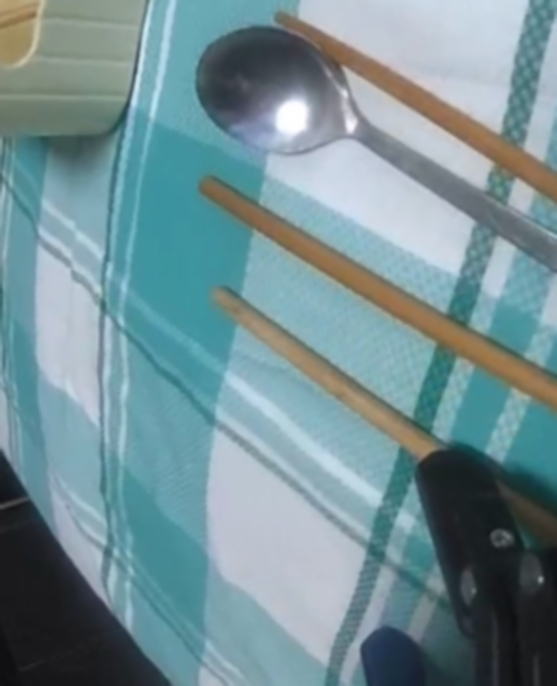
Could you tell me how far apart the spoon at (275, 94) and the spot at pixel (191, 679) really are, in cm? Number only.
34.0

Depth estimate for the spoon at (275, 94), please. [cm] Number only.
15.7

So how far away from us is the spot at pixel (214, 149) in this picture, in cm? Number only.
20.5

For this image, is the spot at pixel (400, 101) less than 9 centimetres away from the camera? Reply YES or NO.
NO

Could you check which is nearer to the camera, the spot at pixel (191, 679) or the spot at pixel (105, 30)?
spot at pixel (105, 30)

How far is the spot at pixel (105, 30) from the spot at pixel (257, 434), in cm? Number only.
16.3

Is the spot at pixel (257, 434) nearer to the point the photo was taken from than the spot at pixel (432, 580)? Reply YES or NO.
NO

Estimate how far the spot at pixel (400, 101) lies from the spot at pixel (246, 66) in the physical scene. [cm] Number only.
4.4

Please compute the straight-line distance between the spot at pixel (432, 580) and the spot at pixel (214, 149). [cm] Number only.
15.5

